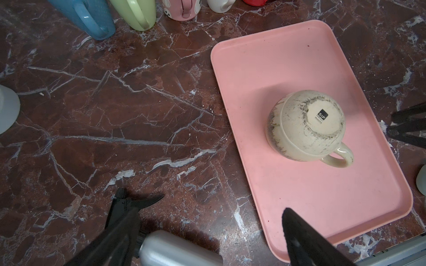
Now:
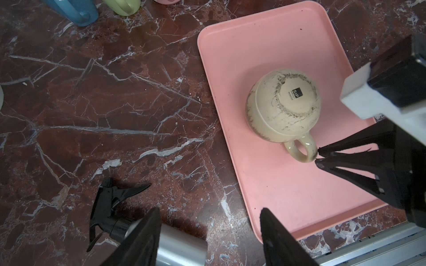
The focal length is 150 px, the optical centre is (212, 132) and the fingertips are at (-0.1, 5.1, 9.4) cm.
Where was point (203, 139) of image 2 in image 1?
[216, 150]
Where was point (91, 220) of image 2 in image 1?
[104, 232]
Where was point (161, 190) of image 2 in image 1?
[174, 201]
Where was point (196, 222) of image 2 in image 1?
[209, 235]
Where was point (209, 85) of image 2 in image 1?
[221, 98]
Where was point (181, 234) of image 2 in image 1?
[196, 247]
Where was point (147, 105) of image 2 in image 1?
[161, 116]
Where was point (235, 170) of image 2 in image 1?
[248, 181]
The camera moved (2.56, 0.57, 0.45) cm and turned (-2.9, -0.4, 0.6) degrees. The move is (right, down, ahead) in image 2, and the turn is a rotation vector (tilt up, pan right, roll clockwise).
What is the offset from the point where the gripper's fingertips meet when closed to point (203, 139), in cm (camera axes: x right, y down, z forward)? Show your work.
Match in image 1: (216, 150)
Lens distortion: small
Without the rotation = (216, 150) rotated by (2.9, 0.4, -0.6) degrees = (217, 142)
Disparity in x = 217 − 203 = 14 px
Pixels from centre = 217 − 212 = 5 px
Depth = (focal length × move right − pixels from centre × move ahead) / disparity = (150 × 2.56 − 5 × 0.45) / 14 = (384 − 2.25) / 14 = 381.75 / 14 = 27.3 cm
Right of the camera ≈ -1.5 cm
Down from the camera ≈ 1.2 cm
From the fingertips = (right, down, depth) − fingertips = (-1.5, 1.2, 27.3) − (-0.1, 5.1, 9.4) = (-1.4, -3.9, 17.9) cm
Between the fingers? no
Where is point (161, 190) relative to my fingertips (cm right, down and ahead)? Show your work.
Match in image 1: (174, 201)
Lens distortion: small
Without the rotation = (174, 201) rotated by (2.9, 0.4, -0.6) degrees = (177, 192)
Disparity in x = 177 − 161 = 16 px
Pixels from centre = 177 − 212 = -35 px
Depth = (focal length × move right − pixels from centre × move ahead) / disparity = (150 × 2.56 − (-35) × 0.45) / 16 = (384 − (-15.75)) / 16 = 399.75 / 16 = 25.0 cm
Right of the camera ≈ -8.4 cm
Down from the camera ≈ 9.0 cm
From the fingertips = (right, down, depth) − fingertips = (-8.4, 9.0, 25.0) − (-0.1, 5.1, 9.4) = (-8.3, 3.9, 15.6) cm
Between the fingers? no
